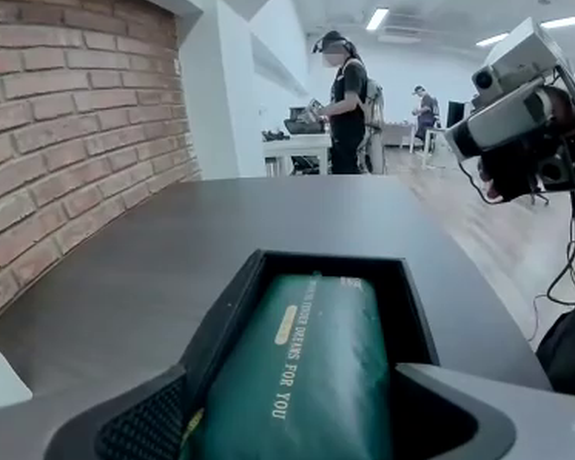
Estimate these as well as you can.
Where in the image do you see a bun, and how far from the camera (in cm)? Not in view.
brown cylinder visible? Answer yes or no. No.
Now find how far the point at (x=256, y=377) is from the point at (x=403, y=130). Report lengths in cm. ~565.4 cm.
Locate a black rectangular container and estimate the distance from the camera (cm). (x=227, y=318), 12.7 cm
Report the depth value at the point at (x=333, y=425). Report lengths in cm. ~5.9 cm.
Point to the packet, then give the depth in cm. (x=309, y=380), 7.7 cm
